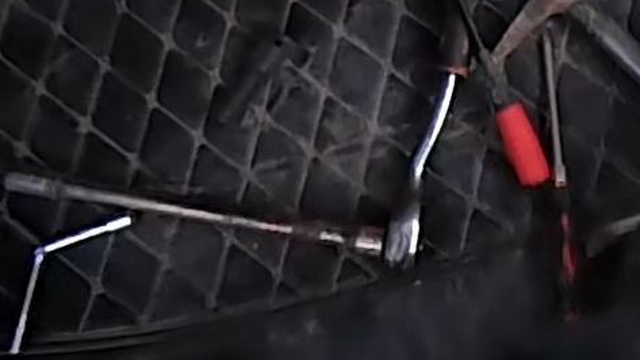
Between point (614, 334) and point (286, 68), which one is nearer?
point (614, 334)

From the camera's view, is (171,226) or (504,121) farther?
(171,226)

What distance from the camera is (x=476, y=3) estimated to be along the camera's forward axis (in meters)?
0.57

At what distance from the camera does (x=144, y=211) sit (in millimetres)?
627

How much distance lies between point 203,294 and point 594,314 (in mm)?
278

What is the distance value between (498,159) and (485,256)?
0.233 feet

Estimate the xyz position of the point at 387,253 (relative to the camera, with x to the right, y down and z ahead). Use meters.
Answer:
(0.047, 0.050, 0.566)

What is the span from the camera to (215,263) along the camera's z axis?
62.6cm

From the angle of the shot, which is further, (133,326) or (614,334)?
(133,326)

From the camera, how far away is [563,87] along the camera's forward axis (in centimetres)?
57.9

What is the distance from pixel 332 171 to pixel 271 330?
119 mm

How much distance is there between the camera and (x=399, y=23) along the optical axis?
610 mm

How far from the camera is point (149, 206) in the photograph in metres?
0.63

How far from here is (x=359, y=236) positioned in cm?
57.9

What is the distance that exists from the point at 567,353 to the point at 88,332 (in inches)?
13.18

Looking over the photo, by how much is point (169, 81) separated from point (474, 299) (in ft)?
0.90

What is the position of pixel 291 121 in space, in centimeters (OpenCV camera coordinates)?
(-1.9, -4.4, 62.3)

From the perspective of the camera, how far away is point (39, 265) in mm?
630

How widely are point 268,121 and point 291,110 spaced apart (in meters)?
0.02

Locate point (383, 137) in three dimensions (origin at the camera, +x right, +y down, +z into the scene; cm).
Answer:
(4.7, -3.1, 60.8)

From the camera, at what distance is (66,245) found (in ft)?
2.07
